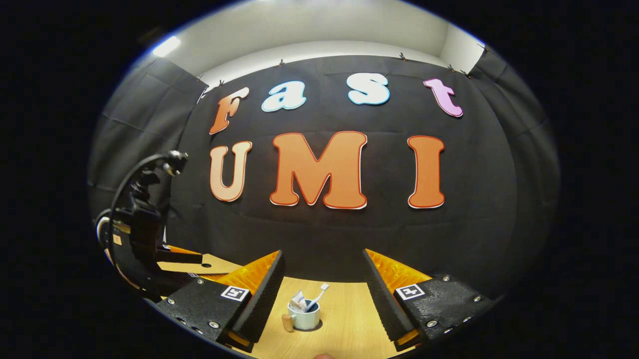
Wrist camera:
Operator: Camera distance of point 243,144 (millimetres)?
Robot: Looks like 638 millimetres.
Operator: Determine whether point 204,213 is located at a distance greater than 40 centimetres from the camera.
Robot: yes
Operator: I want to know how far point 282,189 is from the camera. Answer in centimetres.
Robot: It's about 57.0 centimetres away.
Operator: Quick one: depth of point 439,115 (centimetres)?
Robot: Roughly 46.9 centimetres.
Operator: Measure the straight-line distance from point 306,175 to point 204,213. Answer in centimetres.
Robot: Estimated: 61.4 centimetres.
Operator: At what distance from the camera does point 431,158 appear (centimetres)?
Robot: Estimated at 46.7 centimetres.
